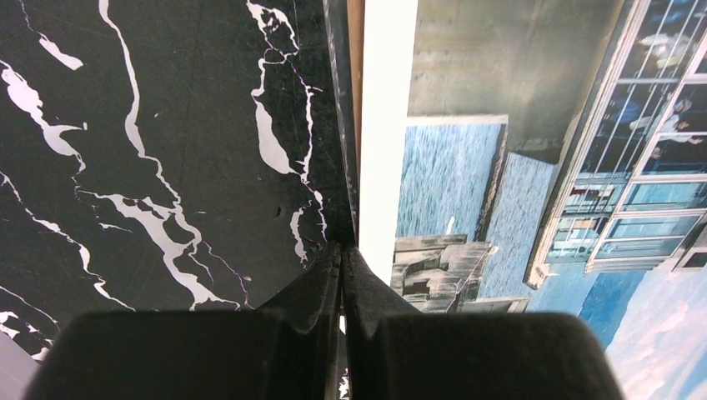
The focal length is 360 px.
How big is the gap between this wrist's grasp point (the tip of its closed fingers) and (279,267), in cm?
2.8

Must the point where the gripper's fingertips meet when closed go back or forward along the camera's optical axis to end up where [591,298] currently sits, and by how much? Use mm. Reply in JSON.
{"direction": "forward", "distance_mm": 20}

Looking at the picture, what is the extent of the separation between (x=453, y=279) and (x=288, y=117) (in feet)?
0.324

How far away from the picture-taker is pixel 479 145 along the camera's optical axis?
123mm

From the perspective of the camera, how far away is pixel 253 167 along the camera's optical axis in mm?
126

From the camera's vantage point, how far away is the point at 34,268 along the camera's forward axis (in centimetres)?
14.7

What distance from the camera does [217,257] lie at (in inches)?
5.85

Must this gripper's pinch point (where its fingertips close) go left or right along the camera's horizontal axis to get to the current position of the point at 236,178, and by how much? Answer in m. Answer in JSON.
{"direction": "left", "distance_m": 0.037}

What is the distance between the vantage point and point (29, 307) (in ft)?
0.525

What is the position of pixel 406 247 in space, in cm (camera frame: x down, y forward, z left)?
(1.8, 14.7, -2.4)

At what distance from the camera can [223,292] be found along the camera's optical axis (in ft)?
0.527

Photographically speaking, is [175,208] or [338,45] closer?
[338,45]

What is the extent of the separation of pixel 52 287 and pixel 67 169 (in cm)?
6.5

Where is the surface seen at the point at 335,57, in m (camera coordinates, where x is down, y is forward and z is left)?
(-0.043, 0.106, 0.003)

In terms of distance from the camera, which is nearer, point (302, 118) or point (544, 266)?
point (302, 118)

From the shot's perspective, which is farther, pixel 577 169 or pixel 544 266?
pixel 544 266

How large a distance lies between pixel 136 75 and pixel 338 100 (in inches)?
2.40

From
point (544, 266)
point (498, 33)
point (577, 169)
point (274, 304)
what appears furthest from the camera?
point (544, 266)

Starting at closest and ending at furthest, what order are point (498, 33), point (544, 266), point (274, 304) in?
point (274, 304) → point (498, 33) → point (544, 266)

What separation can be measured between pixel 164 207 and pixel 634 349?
24.7 cm

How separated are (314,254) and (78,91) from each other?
9.8 centimetres

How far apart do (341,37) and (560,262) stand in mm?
130

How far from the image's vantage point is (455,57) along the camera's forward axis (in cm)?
10.6

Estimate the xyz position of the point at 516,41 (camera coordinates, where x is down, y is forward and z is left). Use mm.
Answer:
(-47, 104, -49)

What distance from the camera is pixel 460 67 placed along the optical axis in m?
0.108

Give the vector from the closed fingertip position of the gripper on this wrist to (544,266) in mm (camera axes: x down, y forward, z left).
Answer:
(10, 7, -89)

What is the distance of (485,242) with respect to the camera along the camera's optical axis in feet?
0.483
